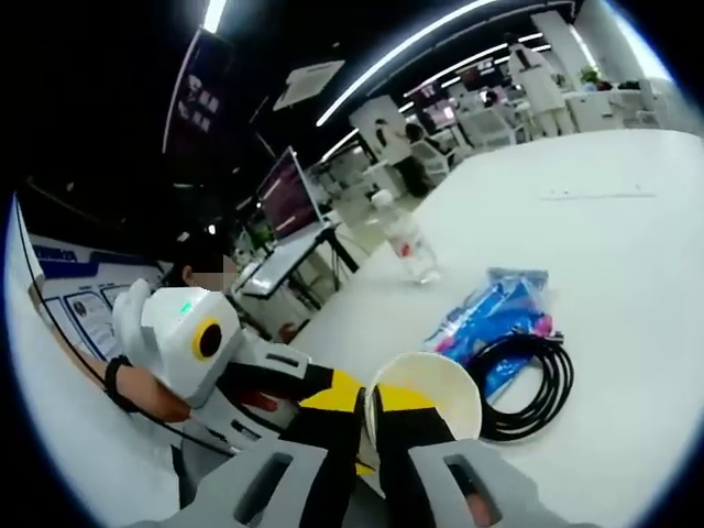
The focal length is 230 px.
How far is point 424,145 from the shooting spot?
2.432m

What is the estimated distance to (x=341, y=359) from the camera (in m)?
0.385

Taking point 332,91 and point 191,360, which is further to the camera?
point 332,91

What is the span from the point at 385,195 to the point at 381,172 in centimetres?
382.3

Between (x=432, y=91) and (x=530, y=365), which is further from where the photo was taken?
(x=432, y=91)

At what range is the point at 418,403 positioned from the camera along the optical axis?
0.085 meters

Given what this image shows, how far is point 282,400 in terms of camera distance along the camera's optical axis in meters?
0.180

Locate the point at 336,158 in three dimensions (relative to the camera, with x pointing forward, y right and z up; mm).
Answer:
(4564, -553, 2489)

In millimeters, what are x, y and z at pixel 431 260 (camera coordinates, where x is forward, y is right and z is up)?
(403, 125, 26)

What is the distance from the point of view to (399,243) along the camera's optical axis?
1.252 ft

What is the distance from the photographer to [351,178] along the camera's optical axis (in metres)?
4.667

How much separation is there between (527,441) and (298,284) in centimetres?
183.5

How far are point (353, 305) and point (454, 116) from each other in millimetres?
3549

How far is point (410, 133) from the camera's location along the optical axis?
2453mm

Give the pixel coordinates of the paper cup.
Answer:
[424,388]

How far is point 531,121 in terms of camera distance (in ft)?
5.828

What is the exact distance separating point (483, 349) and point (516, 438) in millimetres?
101

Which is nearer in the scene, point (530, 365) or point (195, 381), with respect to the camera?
point (195, 381)
